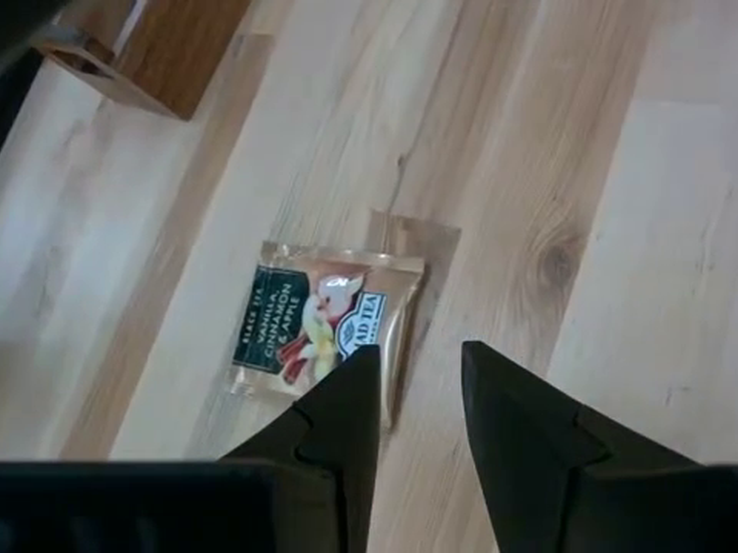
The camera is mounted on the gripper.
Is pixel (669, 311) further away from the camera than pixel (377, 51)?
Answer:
no
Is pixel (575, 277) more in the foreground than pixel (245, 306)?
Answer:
yes
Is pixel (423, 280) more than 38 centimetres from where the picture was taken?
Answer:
no
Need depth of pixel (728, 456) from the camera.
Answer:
13.1 centimetres
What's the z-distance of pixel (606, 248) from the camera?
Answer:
16.0 centimetres
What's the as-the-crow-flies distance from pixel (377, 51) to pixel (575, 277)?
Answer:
13.7 centimetres
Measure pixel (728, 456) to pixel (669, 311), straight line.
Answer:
4.2 centimetres
